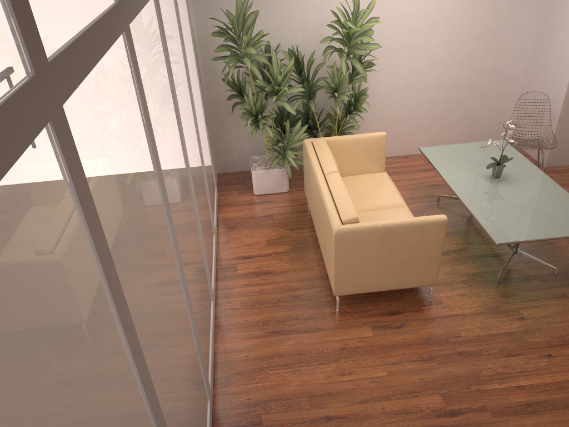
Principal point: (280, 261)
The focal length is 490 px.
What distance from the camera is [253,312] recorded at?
412cm

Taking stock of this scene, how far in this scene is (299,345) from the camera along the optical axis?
3.78 meters

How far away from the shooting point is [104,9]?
5.50ft

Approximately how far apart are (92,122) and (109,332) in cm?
61

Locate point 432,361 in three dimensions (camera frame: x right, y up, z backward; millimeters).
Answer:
(1103, -731, -3570)

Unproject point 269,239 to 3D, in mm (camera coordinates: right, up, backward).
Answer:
(-120, 223, -5014)

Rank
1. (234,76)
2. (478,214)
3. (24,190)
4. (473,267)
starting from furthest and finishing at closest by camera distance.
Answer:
(234,76) > (473,267) > (478,214) > (24,190)

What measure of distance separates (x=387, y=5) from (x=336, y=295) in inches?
136

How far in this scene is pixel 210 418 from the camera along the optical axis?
3199mm

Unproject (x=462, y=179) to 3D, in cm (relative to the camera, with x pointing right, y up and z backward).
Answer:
(171, 76, -461)

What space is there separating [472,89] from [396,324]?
364 centimetres

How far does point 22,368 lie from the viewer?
0.88 meters

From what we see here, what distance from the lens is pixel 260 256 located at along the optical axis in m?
4.77

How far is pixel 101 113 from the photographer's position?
59.8 inches

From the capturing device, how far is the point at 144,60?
2.29 metres

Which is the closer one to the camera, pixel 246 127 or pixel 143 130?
pixel 143 130

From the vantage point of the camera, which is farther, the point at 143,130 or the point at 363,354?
the point at 363,354

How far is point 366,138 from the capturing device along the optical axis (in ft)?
16.4

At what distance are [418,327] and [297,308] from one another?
99 cm

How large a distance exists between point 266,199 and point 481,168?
232 cm

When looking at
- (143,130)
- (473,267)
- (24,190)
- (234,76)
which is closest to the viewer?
(24,190)

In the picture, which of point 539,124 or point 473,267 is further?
point 539,124

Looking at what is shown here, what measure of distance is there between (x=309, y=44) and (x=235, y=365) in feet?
12.4
